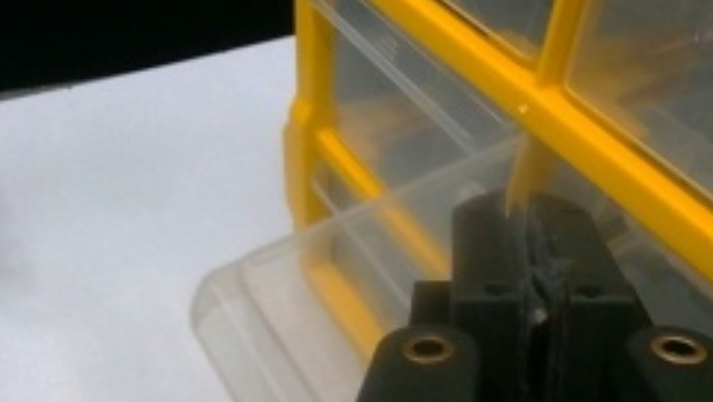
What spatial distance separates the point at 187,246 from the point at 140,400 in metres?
0.105

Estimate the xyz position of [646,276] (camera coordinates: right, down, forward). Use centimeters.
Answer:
(7.7, 2.0, 16.1)

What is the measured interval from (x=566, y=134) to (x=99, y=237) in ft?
1.096

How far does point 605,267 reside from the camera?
3.25 inches

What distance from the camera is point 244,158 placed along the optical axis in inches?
18.89

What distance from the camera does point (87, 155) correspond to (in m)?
0.476

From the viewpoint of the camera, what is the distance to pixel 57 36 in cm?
66.7

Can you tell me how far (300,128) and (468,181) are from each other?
148 millimetres

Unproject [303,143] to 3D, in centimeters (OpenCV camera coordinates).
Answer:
(-2.4, -2.7, 31.2)

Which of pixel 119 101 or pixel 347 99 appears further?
pixel 119 101

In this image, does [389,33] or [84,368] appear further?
[84,368]

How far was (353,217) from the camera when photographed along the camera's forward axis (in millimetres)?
161

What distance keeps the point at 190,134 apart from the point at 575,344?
1.478 feet

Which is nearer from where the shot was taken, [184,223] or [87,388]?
[87,388]

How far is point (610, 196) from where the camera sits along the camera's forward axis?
16.1 centimetres

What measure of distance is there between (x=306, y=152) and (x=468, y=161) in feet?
0.495

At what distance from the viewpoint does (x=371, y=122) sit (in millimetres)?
273

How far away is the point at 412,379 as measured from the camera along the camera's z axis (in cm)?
6.7

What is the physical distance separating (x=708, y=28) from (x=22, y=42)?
0.660 meters

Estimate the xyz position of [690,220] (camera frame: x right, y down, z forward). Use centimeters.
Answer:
(7.7, 0.4, 13.8)

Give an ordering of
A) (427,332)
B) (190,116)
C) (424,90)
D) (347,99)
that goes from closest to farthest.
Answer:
(427,332)
(424,90)
(347,99)
(190,116)

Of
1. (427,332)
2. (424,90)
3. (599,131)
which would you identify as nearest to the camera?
(427,332)

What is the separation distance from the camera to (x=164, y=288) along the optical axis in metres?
0.393
